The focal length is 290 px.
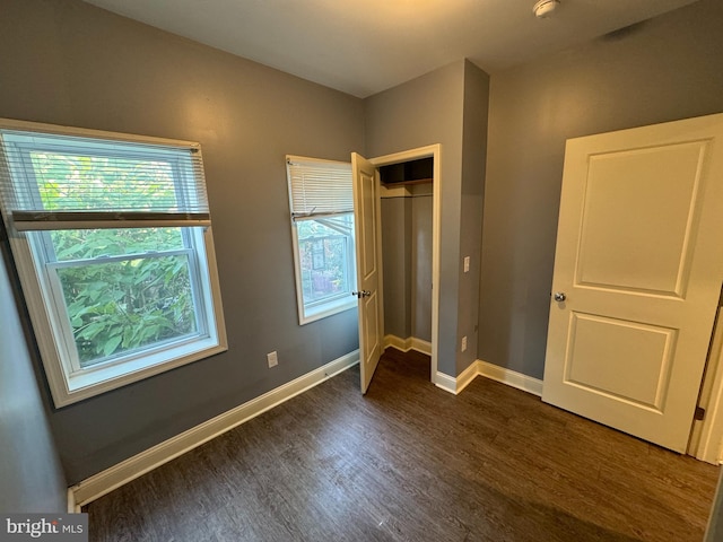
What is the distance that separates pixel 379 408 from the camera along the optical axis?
2.26 m

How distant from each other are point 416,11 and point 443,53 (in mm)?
468

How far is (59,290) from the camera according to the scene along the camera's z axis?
144 cm

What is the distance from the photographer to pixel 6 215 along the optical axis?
4.06 ft

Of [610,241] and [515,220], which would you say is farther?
[515,220]

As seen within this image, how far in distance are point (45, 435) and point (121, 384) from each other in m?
0.32

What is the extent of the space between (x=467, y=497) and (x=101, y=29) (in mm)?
3013

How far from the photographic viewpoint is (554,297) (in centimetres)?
208

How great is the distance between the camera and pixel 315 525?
4.63 feet

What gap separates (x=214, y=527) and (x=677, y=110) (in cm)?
331

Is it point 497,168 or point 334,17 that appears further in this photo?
point 497,168

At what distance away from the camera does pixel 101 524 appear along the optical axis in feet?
4.69

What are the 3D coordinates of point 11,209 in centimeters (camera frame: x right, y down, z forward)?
(-152, -27, 125)

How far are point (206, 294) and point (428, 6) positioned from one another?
2.09 meters

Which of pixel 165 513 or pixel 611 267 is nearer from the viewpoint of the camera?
pixel 165 513

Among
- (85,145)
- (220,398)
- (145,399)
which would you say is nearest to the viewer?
(85,145)

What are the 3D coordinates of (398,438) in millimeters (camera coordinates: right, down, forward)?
(249, 1138, 1946)

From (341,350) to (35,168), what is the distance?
234 centimetres

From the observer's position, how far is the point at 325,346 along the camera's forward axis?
2.64m

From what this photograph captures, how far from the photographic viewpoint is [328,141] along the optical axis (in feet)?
7.88

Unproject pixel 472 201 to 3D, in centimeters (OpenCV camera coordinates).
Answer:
(88, -55, 228)

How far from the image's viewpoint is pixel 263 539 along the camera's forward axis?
1.36 metres

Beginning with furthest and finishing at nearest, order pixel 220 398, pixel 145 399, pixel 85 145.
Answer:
pixel 220 398, pixel 145 399, pixel 85 145
